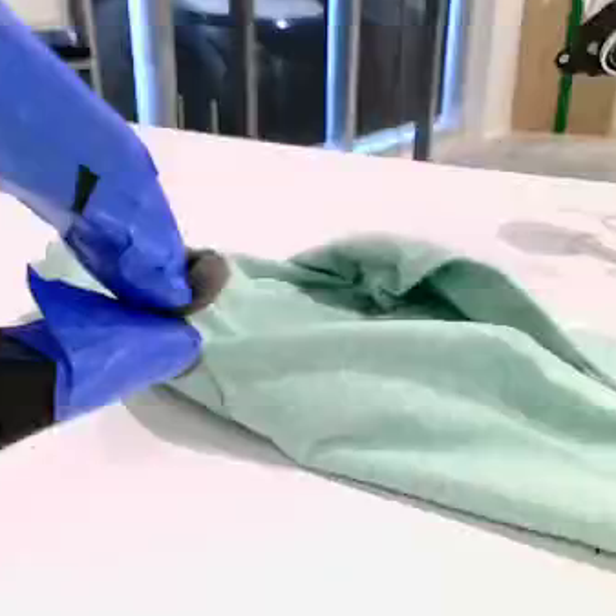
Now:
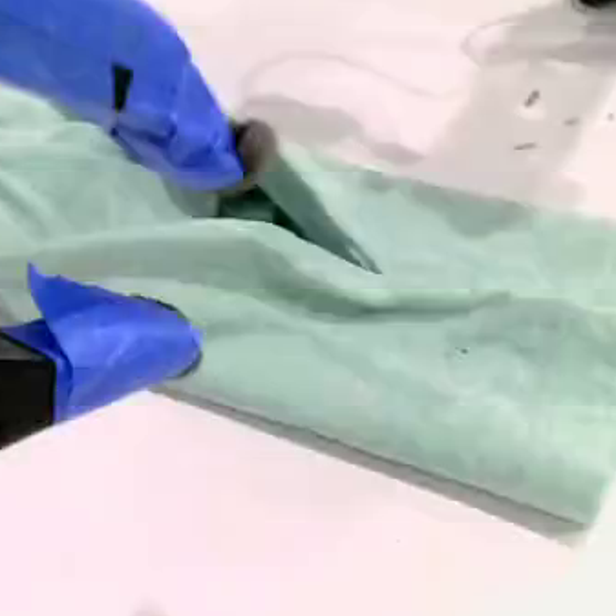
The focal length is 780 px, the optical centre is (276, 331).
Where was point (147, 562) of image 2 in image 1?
out of view
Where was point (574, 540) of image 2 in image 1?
out of view
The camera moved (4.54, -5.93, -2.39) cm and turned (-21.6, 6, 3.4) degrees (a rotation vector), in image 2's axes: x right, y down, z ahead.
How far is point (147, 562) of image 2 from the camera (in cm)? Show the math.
Same point in image 1: out of view, so can't triangulate
Depth ~ 19.8 cm
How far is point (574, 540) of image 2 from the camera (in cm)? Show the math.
Same point in image 1: out of view, so can't triangulate
Depth ~ 20.4 cm
